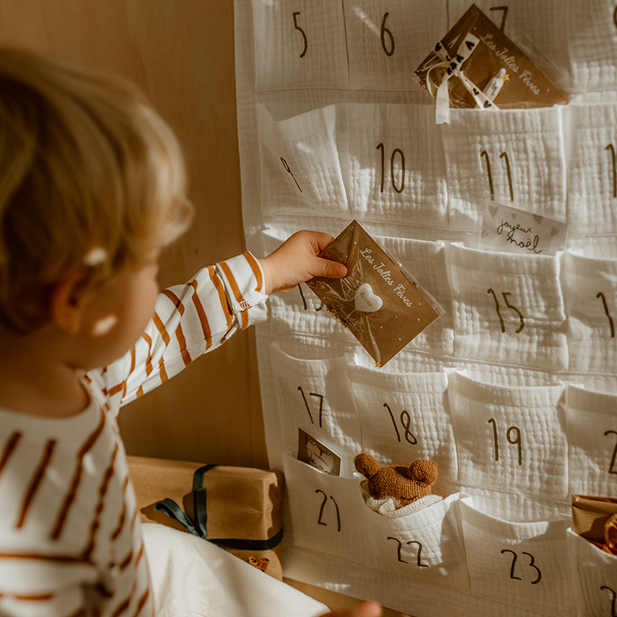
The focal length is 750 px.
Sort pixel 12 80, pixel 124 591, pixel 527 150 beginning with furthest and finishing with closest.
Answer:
pixel 527 150 → pixel 124 591 → pixel 12 80

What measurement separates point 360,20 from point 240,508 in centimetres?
68

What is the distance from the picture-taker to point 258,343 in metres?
1.06

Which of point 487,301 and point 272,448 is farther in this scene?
point 272,448

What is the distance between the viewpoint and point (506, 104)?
803 mm

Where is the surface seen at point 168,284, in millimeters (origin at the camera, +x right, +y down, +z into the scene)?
(-212, -36, 1141)

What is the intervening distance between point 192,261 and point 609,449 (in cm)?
62

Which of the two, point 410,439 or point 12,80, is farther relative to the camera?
point 410,439

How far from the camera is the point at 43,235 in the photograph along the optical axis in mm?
526

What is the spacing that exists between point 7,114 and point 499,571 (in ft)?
2.53

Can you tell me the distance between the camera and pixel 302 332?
1.01m

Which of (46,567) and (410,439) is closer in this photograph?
(46,567)

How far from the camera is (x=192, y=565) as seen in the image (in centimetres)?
95

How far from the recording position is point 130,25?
41.9 inches

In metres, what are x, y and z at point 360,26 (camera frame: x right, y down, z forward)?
(0.06, -0.33, 0.87)

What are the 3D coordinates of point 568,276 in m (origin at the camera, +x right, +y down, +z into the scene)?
(0.28, -0.04, 0.81)

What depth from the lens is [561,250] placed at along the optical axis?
809 millimetres

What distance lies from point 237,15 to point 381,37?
0.70ft

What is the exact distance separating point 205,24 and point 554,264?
57 cm

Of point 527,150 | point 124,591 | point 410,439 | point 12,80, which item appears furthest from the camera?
point 410,439

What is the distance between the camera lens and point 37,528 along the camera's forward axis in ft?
1.87

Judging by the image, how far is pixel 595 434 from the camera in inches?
32.9

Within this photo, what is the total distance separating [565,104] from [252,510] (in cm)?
68
